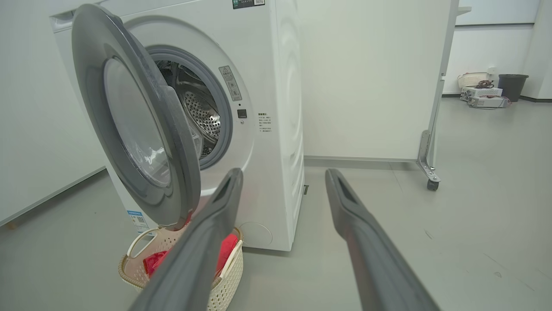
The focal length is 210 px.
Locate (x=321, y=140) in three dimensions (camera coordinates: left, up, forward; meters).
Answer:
(-0.246, 0.168, 1.128)

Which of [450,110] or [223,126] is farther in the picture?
[450,110]

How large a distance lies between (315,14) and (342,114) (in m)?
0.444

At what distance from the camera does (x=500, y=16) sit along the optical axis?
7.455 ft

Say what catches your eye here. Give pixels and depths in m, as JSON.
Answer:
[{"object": "drum", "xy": [201, 114], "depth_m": 0.571}]

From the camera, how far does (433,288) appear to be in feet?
1.628

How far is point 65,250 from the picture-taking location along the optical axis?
79.6 centimetres

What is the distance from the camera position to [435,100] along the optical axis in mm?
905

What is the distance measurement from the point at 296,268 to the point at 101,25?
700mm

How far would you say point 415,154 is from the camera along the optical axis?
102.0 cm

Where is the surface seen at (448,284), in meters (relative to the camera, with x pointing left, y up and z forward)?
(-0.424, -0.274, 0.504)

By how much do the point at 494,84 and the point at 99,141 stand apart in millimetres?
3738

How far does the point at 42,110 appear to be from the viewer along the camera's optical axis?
3.206ft

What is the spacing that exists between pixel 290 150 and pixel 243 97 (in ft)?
0.682

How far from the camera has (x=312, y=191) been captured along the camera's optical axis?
3.315ft

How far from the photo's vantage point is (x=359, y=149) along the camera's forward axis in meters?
1.092

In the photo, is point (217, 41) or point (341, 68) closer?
point (217, 41)

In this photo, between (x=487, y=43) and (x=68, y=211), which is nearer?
(x=68, y=211)
